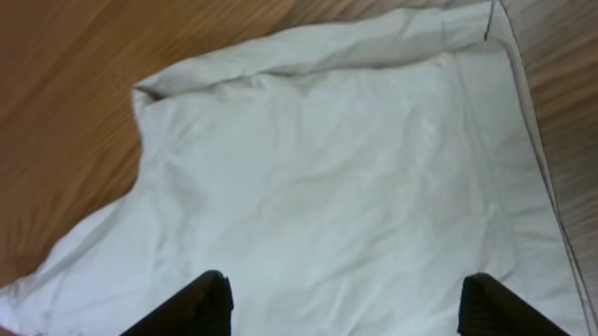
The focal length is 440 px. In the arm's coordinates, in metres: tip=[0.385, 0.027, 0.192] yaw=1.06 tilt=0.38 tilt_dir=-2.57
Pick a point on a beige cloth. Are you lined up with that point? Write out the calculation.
Beige cloth: pixel (340, 182)
Spot straight below the gripper: (452, 116)
Gap right in the picture ≈ -0.075 m
Gap up in the picture ≈ -0.056 m
Picture right, in the arm's axes = (cos(yaw), sin(yaw)) = (cos(1.06), sin(1.06)) = (0.489, 0.872)
Picture up, in the arm's axes = (-sin(yaw), cos(yaw)) = (-0.872, 0.489)
Move = gap right · picture right + gap up · picture up = -0.075 · (0.489, 0.872) + (-0.056) · (-0.872, 0.489) = (0.012, -0.093) m
Target = tip + move = (0.385, 0.027) + (0.012, -0.093) = (0.397, -0.066) m
Distance to move = √(0.012² + (-0.093)²) = 0.094 m
Lined up (within 0.02 m)? 0.094 ≥ 0.02, so no
